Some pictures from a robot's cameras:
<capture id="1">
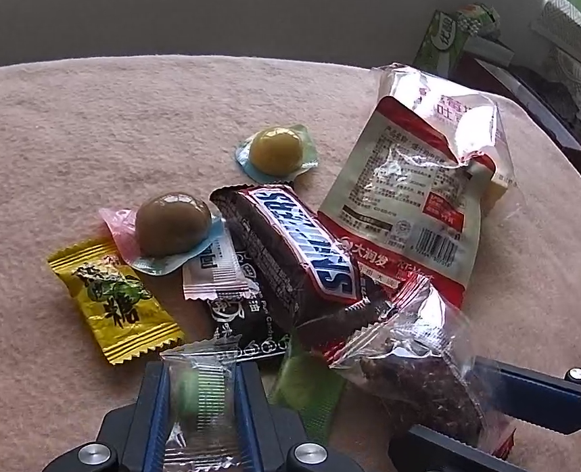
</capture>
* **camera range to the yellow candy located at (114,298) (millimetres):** 124
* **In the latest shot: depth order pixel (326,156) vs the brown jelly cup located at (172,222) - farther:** pixel (326,156)
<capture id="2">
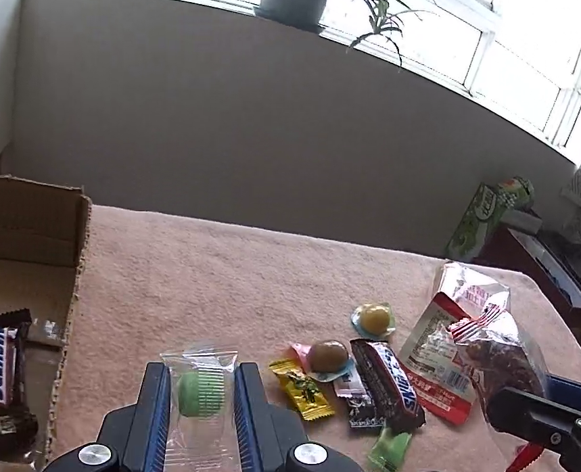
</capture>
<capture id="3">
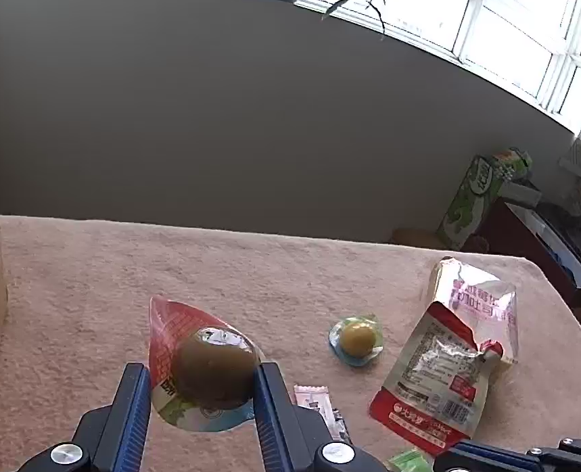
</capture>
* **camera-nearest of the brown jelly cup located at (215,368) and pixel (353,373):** brown jelly cup located at (215,368)
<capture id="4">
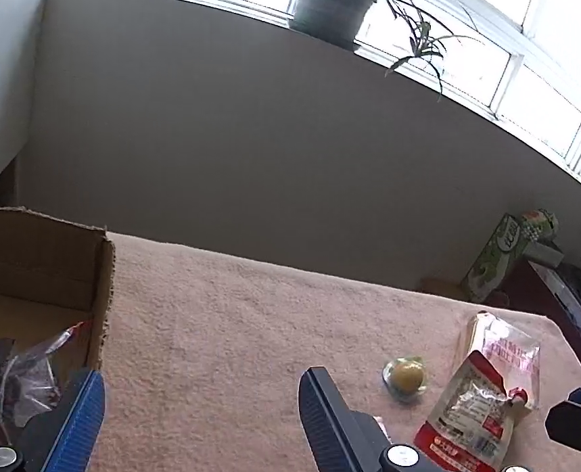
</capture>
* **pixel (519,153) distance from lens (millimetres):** 909
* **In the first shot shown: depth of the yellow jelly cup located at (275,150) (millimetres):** 195
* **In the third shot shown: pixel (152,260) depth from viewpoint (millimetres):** 297
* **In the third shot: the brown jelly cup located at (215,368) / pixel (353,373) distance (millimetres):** 183
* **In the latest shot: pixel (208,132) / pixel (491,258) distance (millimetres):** 780
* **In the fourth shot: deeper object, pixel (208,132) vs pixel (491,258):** pixel (491,258)
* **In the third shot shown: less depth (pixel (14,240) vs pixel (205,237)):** pixel (14,240)
